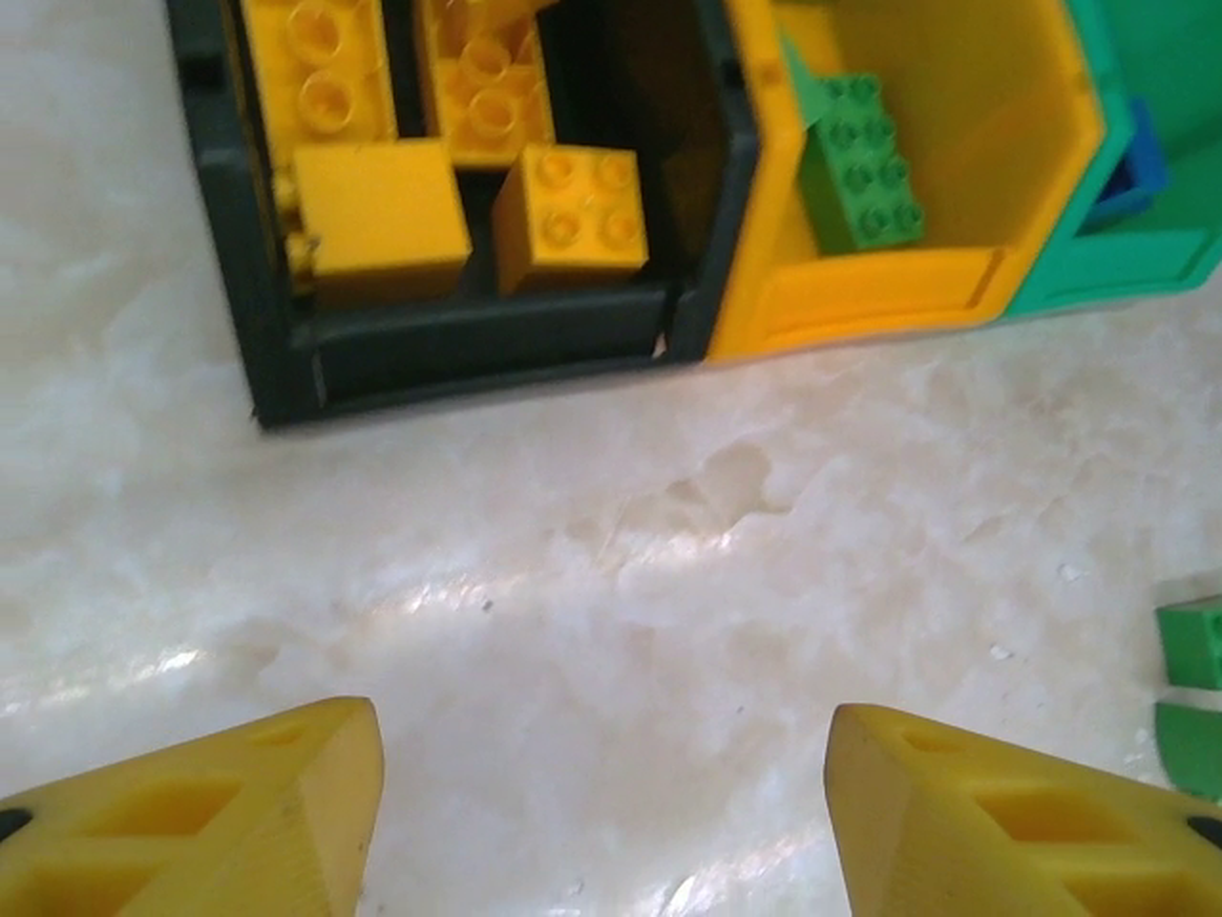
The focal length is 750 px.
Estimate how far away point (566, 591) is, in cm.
22.4
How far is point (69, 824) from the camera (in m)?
0.06
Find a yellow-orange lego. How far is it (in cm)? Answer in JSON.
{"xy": [566, 211], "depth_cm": 19.3}
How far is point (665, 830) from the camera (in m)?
0.22
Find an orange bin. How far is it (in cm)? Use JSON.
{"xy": [990, 100], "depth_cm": 24.1}
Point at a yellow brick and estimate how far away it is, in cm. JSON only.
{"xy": [316, 48], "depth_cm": 19.1}
